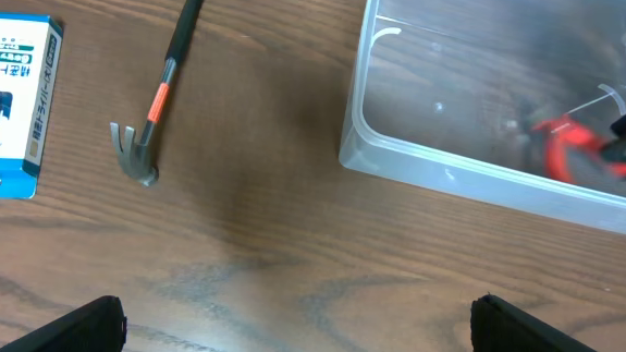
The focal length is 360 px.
Estimate the left/right move needed to align the gripper with the container near x=483, y=61.
18.4 cm to the right.
What is the depth gap between the gripper fingertips and the container near x=483, y=61, along the approach direction only?
30.1 cm.
Give me the in-plane correction for aiming the gripper at the blue-and-white box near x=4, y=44.
23.4 cm to the left; 5.1 cm up.
distance camera the blue-and-white box
27.8 cm.
Is the container near x=483, y=61 higher or lower than the gripper's aim point in the wrist camera, and by what distance?
3.0 cm up.
